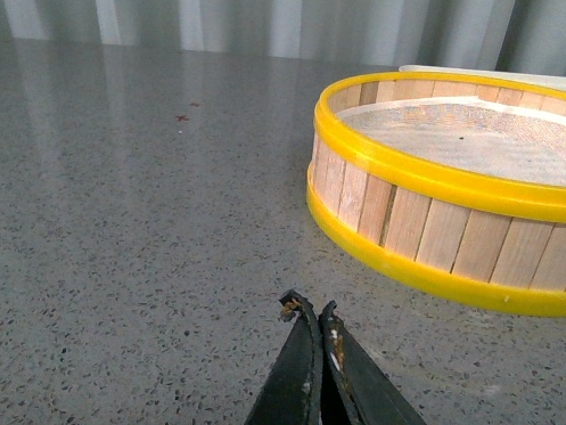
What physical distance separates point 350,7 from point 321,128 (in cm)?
56.0

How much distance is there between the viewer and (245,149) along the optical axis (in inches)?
15.24

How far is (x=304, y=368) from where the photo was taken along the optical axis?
78 mm

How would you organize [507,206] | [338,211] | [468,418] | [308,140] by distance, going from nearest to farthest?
1. [468,418]
2. [507,206]
3. [338,211]
4. [308,140]

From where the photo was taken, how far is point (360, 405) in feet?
0.229

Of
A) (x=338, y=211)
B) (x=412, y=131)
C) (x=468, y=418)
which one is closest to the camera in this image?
(x=468, y=418)

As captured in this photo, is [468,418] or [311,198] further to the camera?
[311,198]

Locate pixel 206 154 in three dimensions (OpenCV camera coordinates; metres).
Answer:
(-0.063, -0.047, 0.375)

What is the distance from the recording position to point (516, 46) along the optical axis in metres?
0.745

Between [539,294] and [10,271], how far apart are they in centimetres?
25.9

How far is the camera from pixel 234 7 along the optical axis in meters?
0.741

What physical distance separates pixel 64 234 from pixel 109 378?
0.381ft

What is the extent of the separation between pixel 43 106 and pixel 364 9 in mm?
513

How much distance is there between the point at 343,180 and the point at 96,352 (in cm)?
14.9

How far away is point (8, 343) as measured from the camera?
182mm

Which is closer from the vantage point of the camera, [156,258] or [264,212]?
[156,258]

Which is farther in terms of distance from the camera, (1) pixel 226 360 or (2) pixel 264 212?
(2) pixel 264 212

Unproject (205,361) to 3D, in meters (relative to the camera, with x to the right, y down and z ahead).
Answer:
(-0.032, 0.061, 0.181)

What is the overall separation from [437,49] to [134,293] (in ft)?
2.306

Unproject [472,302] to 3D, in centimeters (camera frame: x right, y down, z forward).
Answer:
(9.2, 4.4, 22.3)

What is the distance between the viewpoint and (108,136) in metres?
0.398

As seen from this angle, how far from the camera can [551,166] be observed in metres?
0.318

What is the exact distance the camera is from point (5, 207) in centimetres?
27.8
